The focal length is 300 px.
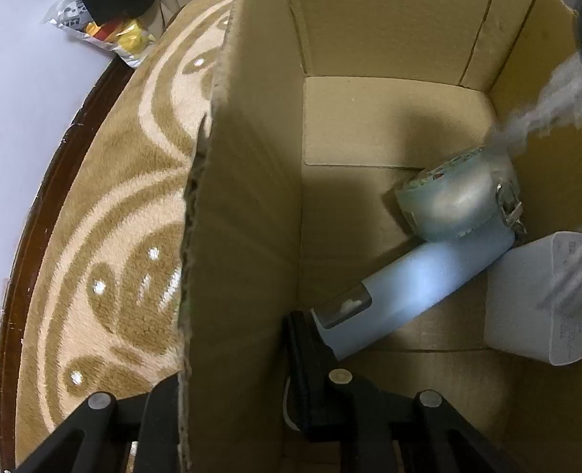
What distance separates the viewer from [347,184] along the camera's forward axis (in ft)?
0.512

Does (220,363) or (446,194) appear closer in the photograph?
(220,363)

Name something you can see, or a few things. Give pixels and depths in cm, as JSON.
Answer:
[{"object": "rug", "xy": [114, 238], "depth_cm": 19.0}, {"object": "pale blue cylinder", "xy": [407, 286], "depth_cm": 11.7}, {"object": "box", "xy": [388, 28], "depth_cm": 12.9}]

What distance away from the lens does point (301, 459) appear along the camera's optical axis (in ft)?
0.401

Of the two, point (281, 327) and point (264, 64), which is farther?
point (281, 327)

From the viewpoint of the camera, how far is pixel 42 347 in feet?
0.563

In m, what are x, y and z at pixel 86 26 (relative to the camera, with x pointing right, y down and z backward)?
(-0.574, -0.628, -0.537)

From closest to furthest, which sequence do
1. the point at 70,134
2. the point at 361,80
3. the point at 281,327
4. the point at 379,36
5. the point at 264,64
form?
the point at 264,64 < the point at 281,327 < the point at 379,36 < the point at 361,80 < the point at 70,134

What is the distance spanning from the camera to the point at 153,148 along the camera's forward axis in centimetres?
20.8

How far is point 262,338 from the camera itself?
91 millimetres

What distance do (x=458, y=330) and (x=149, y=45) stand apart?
41.13 inches

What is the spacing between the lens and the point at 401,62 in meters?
0.154

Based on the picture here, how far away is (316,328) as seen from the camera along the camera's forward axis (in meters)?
0.121

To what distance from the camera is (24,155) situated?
601 mm

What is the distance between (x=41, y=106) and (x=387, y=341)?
105.0cm

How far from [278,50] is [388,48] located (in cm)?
8.4

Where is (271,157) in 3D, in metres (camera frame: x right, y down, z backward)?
(-0.006, -0.027, -0.097)

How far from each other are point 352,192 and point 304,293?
58mm
